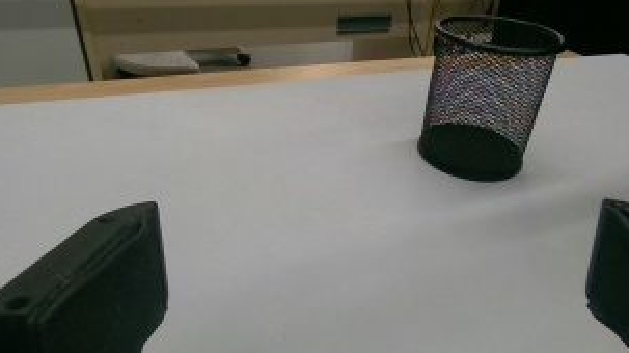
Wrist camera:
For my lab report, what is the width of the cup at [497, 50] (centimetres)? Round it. About 8 centimetres
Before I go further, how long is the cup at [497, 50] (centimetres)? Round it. About 12 centimetres
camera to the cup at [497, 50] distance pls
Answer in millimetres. About 285 millimetres
